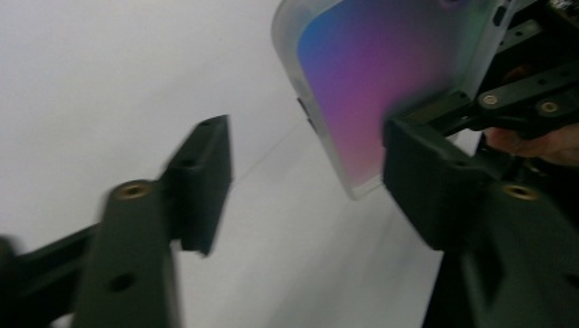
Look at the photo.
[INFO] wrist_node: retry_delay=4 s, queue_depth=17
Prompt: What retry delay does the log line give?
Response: 4 s

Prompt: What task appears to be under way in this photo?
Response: Handling a phone with grippers

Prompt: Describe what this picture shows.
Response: A phone-like object in a clear case, with a blue-to-pink gradient, is near a second black gripper and part of a hand over a plain white surface, with dark gripper jaws in the foreground.

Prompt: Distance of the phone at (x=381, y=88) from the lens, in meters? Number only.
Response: 0.136

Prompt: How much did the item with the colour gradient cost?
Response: The photo can't show what it cost.

